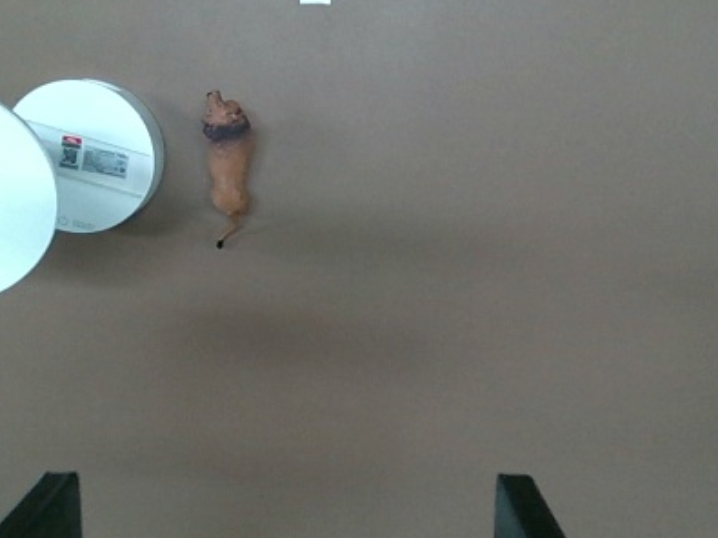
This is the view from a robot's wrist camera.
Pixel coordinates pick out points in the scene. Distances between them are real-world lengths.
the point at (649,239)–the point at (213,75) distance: 38.6 cm
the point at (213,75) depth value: 54.5 cm
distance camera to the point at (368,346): 61.1 cm
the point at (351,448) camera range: 63.5 cm
